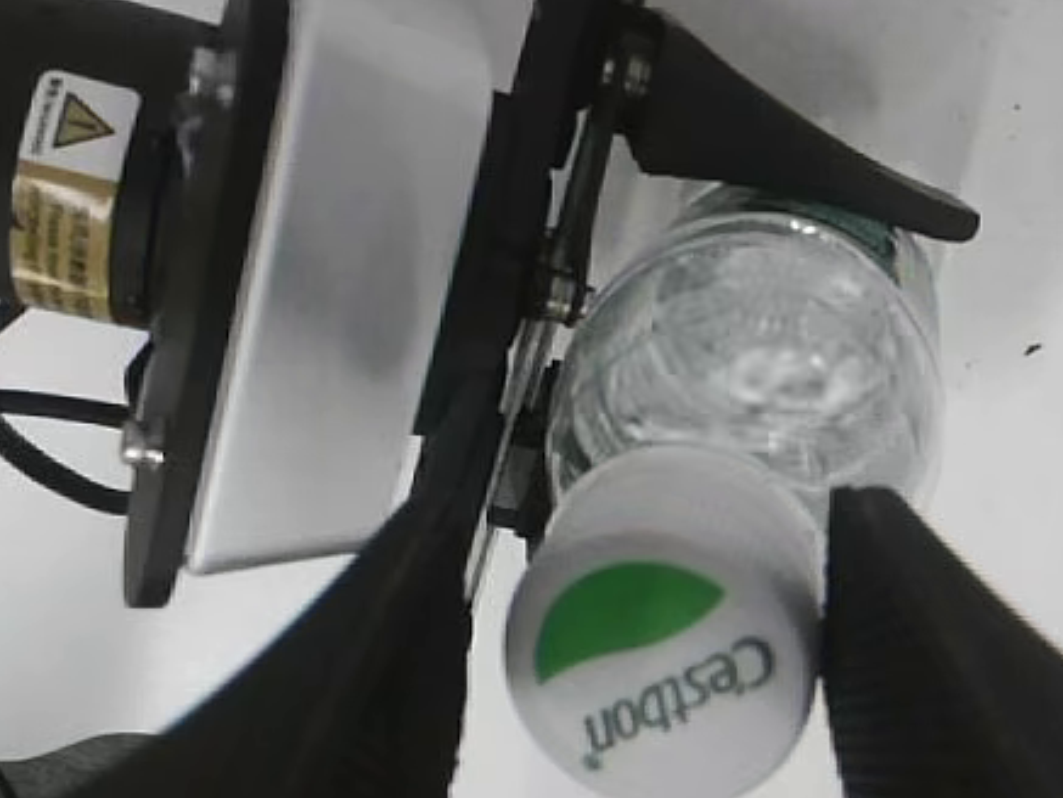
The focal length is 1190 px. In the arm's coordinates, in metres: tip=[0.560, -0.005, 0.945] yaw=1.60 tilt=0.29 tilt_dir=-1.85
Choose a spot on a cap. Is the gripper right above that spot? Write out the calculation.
Cap: at (657, 662)
Where the gripper would land: (647, 579)
Offset right in the picture ≈ 0.005 m
Offset up in the picture ≈ -0.001 m
Picture right, in the arm's axes = (cos(yaw), sin(yaw)) = (cos(1.60), sin(1.60)) = (-0.029, 1.000)
Picture up, in the arm's axes = (-sin(yaw), cos(yaw)) = (-1.000, -0.029)
Move = offset right × picture right + offset up × picture up = 0.005 × (-0.029, 1.000) + (-0.001) × (-1.000, -0.029) = (0.001, 0.005) m
Target = tip + move = (0.560, -0.005) + (0.001, 0.005) = (0.561, 0.000) m
Distance to move = √(0.001² + 0.005²) = 0.005 m
Lined up (within 0.02 m)? 0.005 < 0.02, so yes
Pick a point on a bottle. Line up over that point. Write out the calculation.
Bottle: at (774, 339)
Where the gripper would land: (647, 579)
Offset right in the picture ≈ 0.004 m
Offset up in the picture ≈ 0.007 m
Picture right, in the arm's axes = (cos(yaw), sin(yaw)) = (cos(1.60), sin(1.60)) = (-0.029, 1.000)
Picture up, in the arm's axes = (-sin(yaw), cos(yaw)) = (-1.000, -0.029)
Move = offset right × picture right + offset up × picture up = 0.004 × (-0.029, 1.000) + 0.007 × (-1.000, -0.029) = (-0.007, 0.004) m
Target = tip + move = (0.560, -0.005) + (-0.007, 0.004) = (0.553, -0.001) m
Distance to move = √((-0.007)² + 0.004²) = 0.008 m
Already lined up (within 0.02 m)? 0.008 < 0.02, so yes
